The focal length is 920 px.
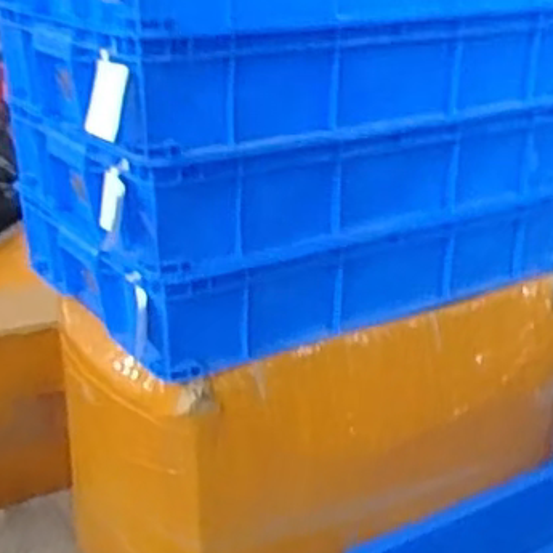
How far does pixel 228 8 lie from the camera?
795 mm

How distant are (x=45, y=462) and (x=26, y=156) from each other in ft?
1.91

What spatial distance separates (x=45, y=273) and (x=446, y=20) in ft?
1.85

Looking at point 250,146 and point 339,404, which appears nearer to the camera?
point 250,146

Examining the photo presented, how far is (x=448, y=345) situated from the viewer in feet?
3.38

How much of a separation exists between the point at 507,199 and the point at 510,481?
13.33 inches

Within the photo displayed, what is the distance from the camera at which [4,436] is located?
55.01 inches

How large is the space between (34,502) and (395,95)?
92.3cm

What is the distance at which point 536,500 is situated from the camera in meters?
1.12

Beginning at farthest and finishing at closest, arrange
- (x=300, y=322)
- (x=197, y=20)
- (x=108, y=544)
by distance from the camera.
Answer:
(x=108, y=544) > (x=300, y=322) > (x=197, y=20)

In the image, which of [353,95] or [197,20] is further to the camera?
[353,95]

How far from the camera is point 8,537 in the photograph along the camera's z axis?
4.482 feet

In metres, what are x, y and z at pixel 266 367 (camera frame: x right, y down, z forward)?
(-0.010, 0.094, 0.939)

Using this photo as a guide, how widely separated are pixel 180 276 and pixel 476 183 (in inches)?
14.81

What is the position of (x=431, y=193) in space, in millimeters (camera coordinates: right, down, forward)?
(170, -91, 999)

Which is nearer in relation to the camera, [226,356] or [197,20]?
[197,20]

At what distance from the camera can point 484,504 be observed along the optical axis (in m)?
1.07

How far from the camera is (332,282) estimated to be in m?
0.97

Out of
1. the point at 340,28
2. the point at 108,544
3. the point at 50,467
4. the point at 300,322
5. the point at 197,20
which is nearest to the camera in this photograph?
the point at 197,20

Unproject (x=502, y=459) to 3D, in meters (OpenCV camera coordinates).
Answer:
(0.268, 0.217, 1.083)

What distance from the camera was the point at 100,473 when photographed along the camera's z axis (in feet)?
3.79

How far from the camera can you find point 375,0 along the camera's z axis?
34.51 inches

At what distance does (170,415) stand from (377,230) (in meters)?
0.29
